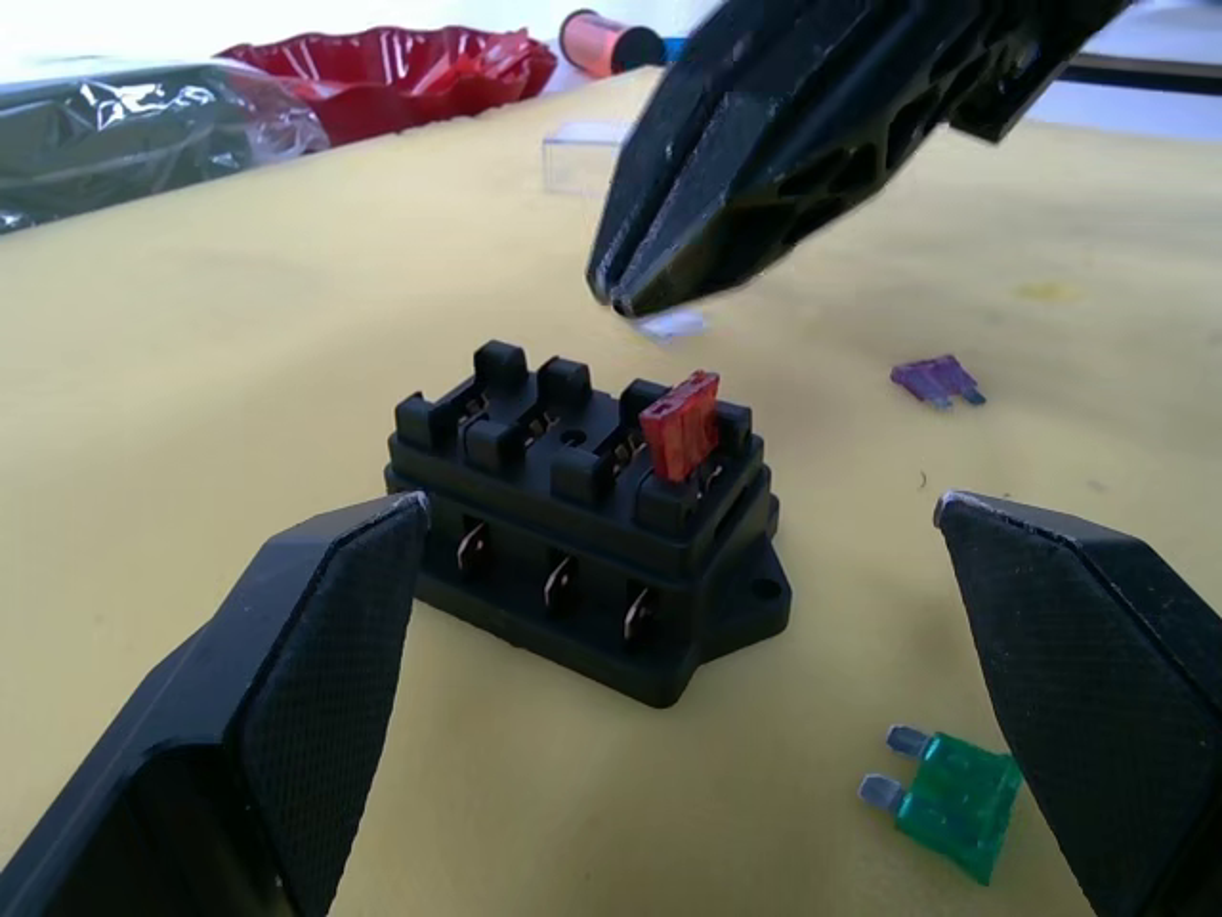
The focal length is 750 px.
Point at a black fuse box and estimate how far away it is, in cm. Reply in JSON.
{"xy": [625, 574], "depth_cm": 12.4}
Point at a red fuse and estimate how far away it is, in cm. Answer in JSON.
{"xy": [676, 425], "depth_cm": 12.2}
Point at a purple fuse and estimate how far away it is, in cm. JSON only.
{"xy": [936, 381], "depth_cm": 20.4}
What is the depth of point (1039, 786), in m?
0.078
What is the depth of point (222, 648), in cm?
6.2
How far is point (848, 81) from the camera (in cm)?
9.8
